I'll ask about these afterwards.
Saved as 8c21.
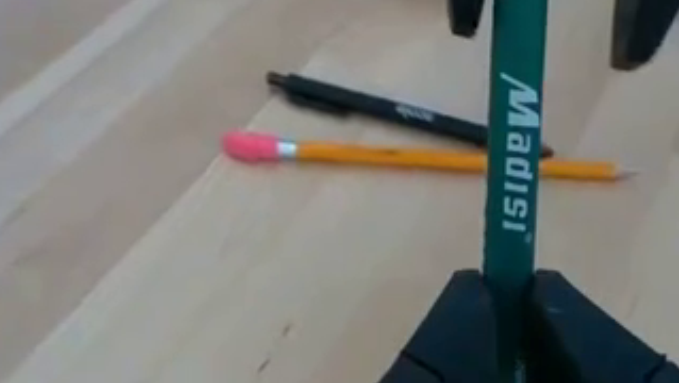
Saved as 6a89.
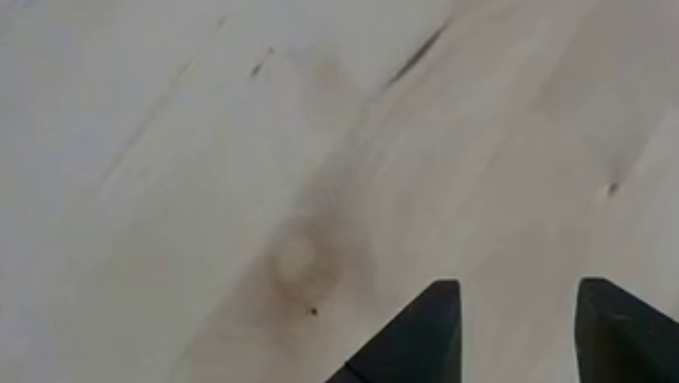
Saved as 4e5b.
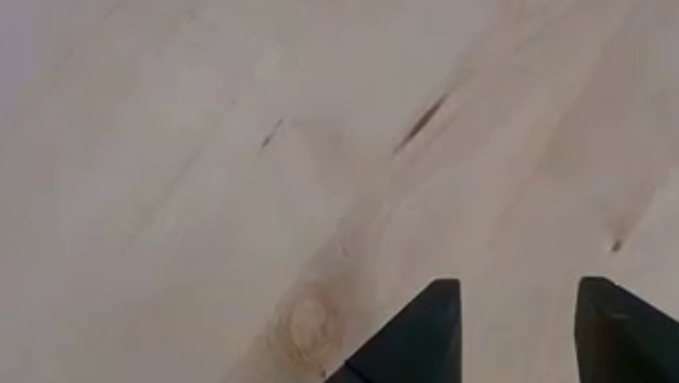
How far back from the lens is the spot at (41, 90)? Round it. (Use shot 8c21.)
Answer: ~34 cm
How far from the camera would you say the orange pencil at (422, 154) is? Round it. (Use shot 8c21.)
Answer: ~33 cm
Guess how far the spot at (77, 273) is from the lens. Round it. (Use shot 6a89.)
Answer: ~21 cm
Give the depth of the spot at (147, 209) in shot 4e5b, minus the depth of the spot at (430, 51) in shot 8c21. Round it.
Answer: -15 cm
